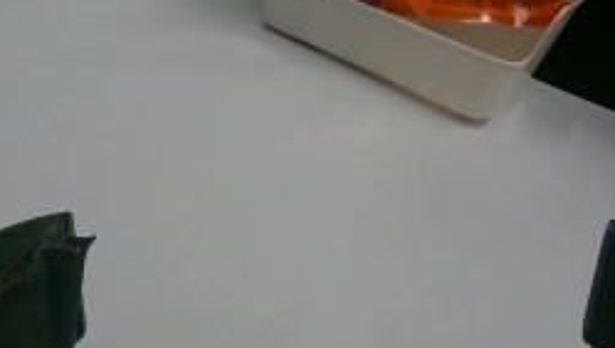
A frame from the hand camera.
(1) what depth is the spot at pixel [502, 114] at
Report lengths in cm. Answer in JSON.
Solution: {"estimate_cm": 44.8}
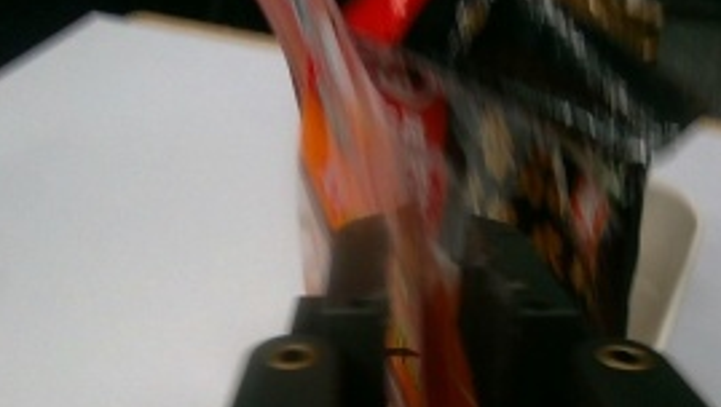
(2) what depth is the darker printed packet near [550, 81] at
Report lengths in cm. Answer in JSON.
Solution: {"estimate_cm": 15.3}
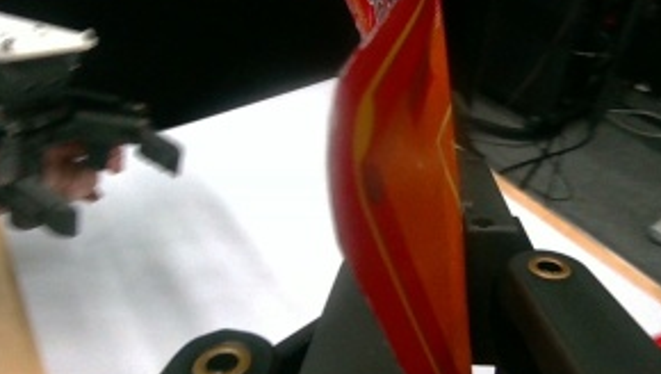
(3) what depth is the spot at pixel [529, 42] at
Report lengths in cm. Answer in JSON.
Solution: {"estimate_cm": 152.8}
